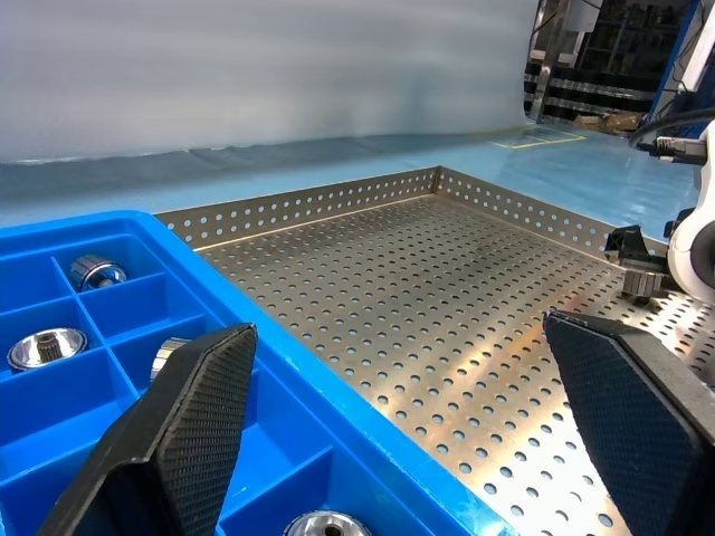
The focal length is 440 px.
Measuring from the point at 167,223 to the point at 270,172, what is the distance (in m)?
0.26

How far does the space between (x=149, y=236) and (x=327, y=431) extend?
0.631ft

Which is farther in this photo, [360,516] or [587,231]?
[587,231]

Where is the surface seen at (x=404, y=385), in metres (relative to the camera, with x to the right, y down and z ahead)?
(0.029, 0.072, 0.276)

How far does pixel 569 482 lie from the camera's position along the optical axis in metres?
0.23

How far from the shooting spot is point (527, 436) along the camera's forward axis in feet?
0.82

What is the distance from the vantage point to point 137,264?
30.7cm

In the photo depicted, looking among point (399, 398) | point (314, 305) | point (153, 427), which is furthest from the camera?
point (314, 305)

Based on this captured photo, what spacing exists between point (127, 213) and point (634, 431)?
326 mm

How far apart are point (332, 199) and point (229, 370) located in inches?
16.46

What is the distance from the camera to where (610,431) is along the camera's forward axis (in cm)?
7.9

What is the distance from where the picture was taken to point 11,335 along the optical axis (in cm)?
23.3

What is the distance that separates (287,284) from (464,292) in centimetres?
15.5

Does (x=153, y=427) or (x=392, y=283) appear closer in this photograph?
(x=153, y=427)

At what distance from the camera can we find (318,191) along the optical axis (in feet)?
1.56

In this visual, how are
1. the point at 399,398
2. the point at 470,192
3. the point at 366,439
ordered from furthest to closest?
the point at 470,192 > the point at 399,398 > the point at 366,439

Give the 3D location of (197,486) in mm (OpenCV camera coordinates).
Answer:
(-26, 35, 70)

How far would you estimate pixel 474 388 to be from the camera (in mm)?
281

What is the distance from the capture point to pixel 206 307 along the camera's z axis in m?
0.24

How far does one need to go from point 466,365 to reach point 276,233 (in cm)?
24.4

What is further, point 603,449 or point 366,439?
point 366,439

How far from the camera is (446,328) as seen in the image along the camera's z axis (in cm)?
33.5

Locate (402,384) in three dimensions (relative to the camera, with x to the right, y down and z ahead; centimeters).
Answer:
(2.8, 7.1, 27.7)
